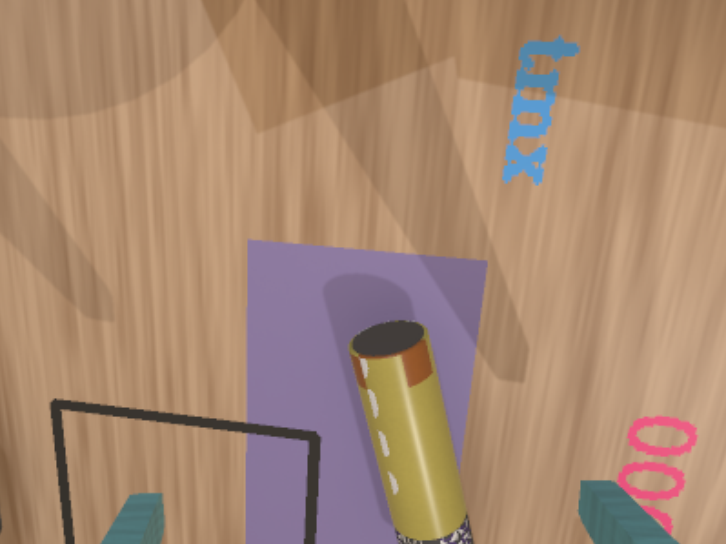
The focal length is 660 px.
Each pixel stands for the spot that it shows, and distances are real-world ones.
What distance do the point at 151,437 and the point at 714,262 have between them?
0.112 m

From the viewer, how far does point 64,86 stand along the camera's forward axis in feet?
0.370

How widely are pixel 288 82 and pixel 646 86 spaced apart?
0.057 meters

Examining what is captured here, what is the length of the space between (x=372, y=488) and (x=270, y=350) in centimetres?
3.6

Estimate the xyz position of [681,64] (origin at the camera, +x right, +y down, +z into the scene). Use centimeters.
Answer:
(4.8, -3.2, 10.4)

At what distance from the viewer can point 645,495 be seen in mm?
131

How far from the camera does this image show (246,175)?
0.380ft

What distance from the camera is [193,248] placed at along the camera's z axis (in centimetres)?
12.2

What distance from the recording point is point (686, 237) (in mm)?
113

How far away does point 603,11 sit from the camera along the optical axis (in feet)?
0.335

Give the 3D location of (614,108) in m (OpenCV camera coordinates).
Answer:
(0.039, -0.026, 0.107)

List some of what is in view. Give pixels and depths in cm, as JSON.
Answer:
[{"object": "battery", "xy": [413, 450], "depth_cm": 11.6}]

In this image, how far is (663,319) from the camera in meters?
0.119

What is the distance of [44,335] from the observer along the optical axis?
0.131 metres

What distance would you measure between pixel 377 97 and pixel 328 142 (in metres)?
0.011
